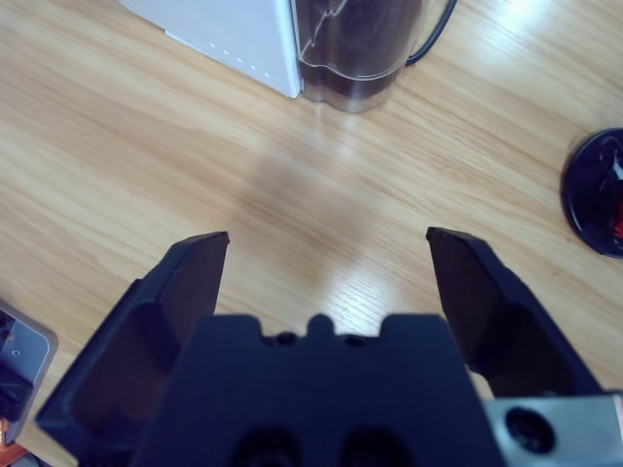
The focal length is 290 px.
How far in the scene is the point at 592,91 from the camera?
0.239m

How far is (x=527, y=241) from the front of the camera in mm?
240

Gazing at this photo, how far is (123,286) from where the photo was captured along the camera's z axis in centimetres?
23.7

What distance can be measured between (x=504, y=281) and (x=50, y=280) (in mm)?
317

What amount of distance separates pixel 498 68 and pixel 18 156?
41.1 cm

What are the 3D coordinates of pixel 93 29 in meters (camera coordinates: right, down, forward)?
(-0.192, -0.185, 0.237)

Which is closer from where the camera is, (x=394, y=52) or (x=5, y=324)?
(x=394, y=52)

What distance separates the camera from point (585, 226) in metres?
0.232

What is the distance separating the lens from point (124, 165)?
23.7 centimetres

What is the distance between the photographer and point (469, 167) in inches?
9.41

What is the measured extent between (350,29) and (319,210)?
123mm

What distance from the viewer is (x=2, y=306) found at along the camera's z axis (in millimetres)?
236

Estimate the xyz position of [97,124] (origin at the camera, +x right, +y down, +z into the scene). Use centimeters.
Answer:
(-18.4, -10.2, 23.7)

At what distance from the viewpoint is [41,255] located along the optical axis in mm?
237

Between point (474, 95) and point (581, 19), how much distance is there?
0.125 m

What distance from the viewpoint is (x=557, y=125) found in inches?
9.41

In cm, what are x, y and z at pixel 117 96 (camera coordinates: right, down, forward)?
(-16.8, -12.5, 23.7)

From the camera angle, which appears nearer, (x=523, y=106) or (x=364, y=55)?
(x=364, y=55)

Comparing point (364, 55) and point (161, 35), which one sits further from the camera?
point (161, 35)

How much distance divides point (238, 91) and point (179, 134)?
0.198 ft

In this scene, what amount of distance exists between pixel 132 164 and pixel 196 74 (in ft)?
0.299
